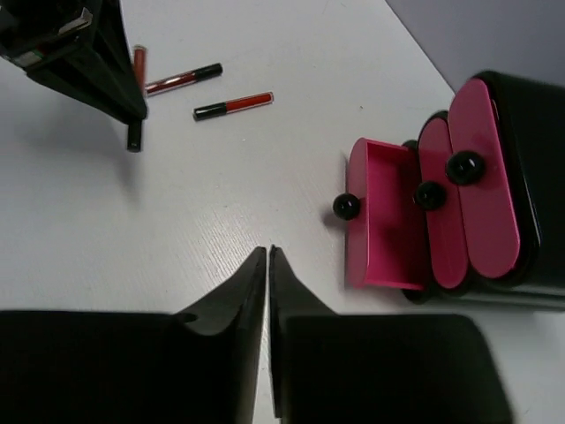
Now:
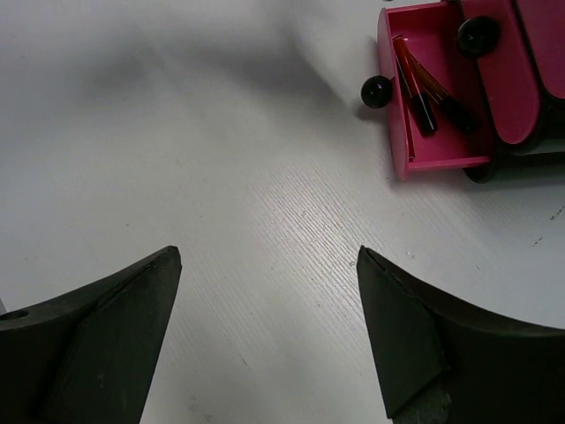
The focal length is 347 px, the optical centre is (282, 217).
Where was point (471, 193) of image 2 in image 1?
[403, 307]
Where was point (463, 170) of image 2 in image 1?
[401, 290]
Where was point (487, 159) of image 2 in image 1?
[421, 287]
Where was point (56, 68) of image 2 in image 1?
[41, 105]
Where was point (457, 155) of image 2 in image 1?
[397, 278]
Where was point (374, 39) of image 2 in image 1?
[347, 158]
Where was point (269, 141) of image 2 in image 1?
[243, 229]
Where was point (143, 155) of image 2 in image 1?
[118, 217]
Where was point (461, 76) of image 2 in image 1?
[409, 207]
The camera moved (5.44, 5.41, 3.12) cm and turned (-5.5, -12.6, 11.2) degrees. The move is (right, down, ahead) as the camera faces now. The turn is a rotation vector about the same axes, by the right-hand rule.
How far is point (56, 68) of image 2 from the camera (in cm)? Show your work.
In image 1: (41, 105)
Lens distortion: small
Without the rotation = (41, 105) rotated by (5.5, 12.6, -11.2) degrees = (118, 121)
Parallax in x = 118 − 56 = 62 px
Pixels from centre = 118 − 282 = -164 px
Depth = (focal length × move right − pixels from centre × move ahead) ÷ parallax = (347 × 5.44 − (-164) × 3.12) ÷ 62 = (1887.68 − (-511.68)) ÷ 62 = 2399.36 ÷ 62 = 38.7 cm
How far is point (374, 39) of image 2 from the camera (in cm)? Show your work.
In image 1: (347, 158)
Lens distortion: small
Without the rotation = (347, 158) rotated by (5.5, 12.6, -11.2) degrees = (415, 97)
Parallax in y = 97 − 39 = 58 px
Pixels from centre = 97 − 217 = -120 px
Depth = (focal length × move down − pixels from centre × move ahead) ÷ parallax = (347 × 5.41 − (-120) × 3.12) ÷ 58 = (1877.27 − (-374.4)) ÷ 58 = 2251.67 ÷ 58 = 38.8 cm
